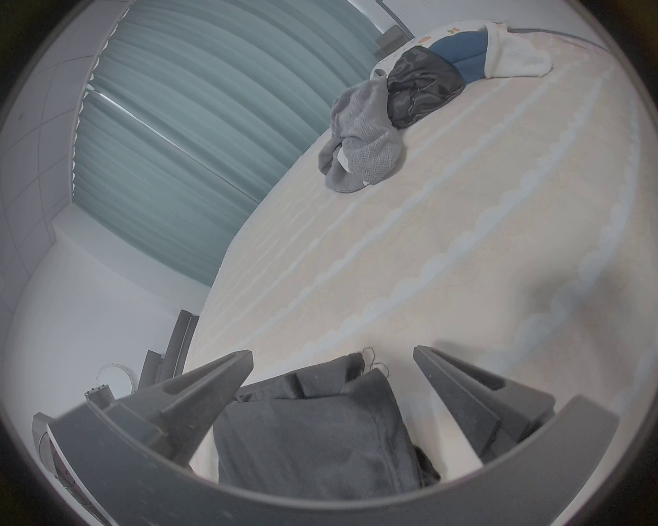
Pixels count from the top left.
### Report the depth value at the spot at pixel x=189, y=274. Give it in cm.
Looks like 209.6 centimeters.

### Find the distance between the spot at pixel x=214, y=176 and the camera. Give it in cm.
That's 129.4 centimeters.

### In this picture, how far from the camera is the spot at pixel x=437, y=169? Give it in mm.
I'd say 163 millimeters.

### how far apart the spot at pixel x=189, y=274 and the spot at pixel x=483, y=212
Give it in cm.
It's about 288.3 centimeters.

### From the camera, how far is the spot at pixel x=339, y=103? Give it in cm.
It's about 23.7 centimeters away.

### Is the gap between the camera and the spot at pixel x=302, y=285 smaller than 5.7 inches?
No

